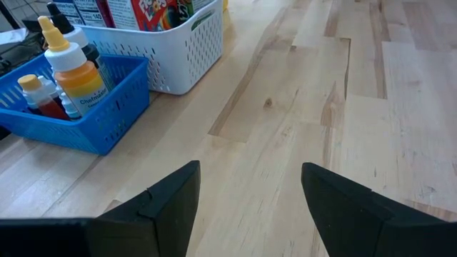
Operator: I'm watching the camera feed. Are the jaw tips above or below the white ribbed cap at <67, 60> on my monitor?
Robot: Below.
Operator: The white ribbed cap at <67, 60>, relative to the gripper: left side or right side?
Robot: left
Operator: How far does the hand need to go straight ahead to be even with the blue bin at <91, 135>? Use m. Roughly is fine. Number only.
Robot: 0.10
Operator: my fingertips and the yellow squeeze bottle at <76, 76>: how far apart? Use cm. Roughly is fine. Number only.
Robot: 18
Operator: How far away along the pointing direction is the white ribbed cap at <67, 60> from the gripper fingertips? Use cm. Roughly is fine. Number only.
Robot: 10
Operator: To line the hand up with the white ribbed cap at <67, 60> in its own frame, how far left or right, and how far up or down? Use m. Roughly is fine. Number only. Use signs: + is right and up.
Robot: [-0.15, 0.05]
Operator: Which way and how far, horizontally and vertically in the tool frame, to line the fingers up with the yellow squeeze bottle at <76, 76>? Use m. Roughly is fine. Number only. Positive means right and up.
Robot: [-0.15, 0.03]
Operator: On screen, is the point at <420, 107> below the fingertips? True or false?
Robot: False.
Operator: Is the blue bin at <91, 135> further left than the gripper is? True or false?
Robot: True.
